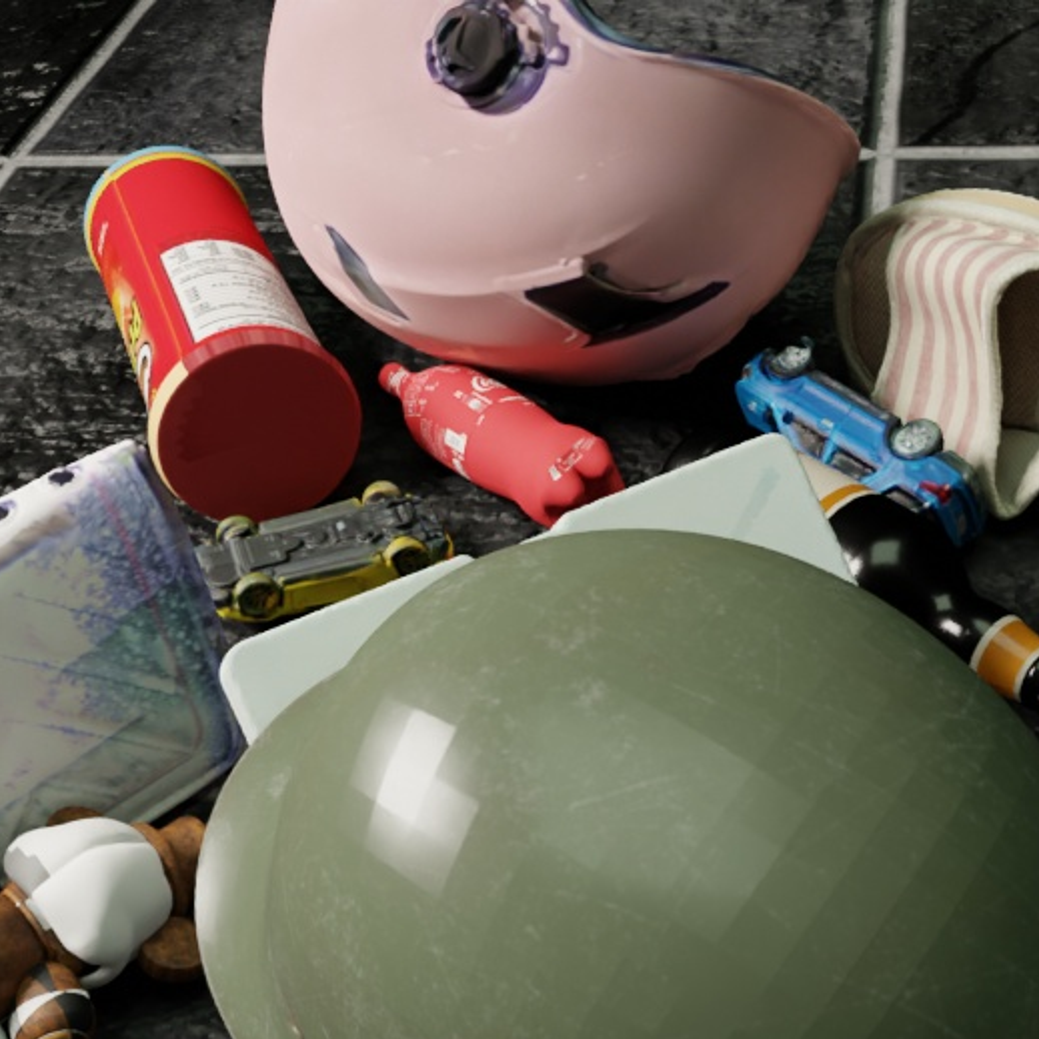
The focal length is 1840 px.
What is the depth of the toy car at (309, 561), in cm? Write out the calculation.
Edge pixels: (206, 582), (439, 519)
Physical span across the view ≈ 9.6 cm
Span in the image = √((439 - 206)² + (582 - 519)²) = 241 px
Distance = focal length · physical span / span in the image = 1840 · 9.6 / 241 = 73.3 cm
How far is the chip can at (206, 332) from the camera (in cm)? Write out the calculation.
Edge pixels: (167, 146), (282, 516)
Physical span across the view ≈ 17.4 cm
Span in the image = √((282 - 167)² + (516 - 146)²) = 387 px
Distance = focal length · physical span / span in the image = 1840 · 17.4 / 387 = 82.7 cm
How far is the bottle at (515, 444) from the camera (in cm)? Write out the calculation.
Edge pixels: (382, 367), (613, 494)
Physical span across the view ≈ 11.1 cm
Span in the image = √((613 - 382)² + (494 - 367)²) = 264 px
Distance = focal length · physical span / span in the image = 1840 · 11.1 / 264 = 77.4 cm
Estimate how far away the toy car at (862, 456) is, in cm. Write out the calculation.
Edge pixels: (740, 373), (986, 514)
Physical span across the view ≈ 11.3 cm
Span in the image = √((986 - 740)² + (514 - 373)²) = 284 px
Distance = focal length · physical span / span in the image = 1840 · 11.3 / 284 = 73.2 cm
